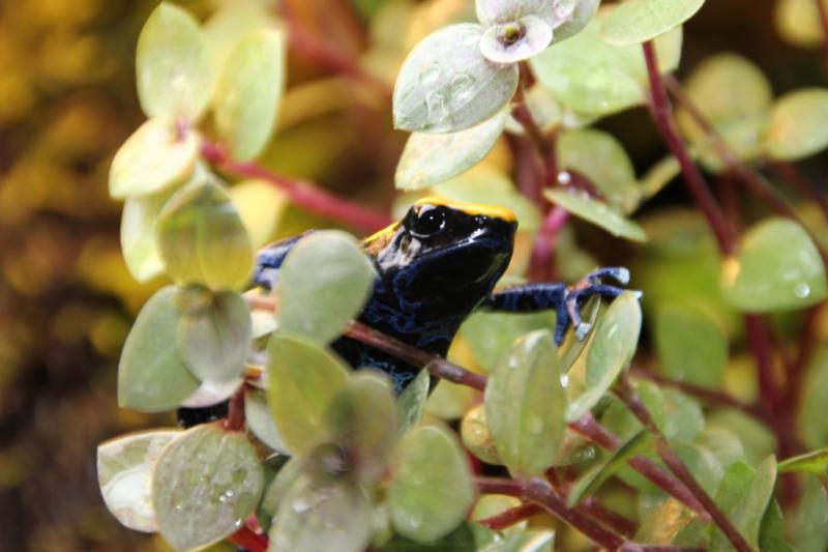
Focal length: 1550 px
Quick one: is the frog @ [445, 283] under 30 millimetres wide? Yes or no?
Yes.
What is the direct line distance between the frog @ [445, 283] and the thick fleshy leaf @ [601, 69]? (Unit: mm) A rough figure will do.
34
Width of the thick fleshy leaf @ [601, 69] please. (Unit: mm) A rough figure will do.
11
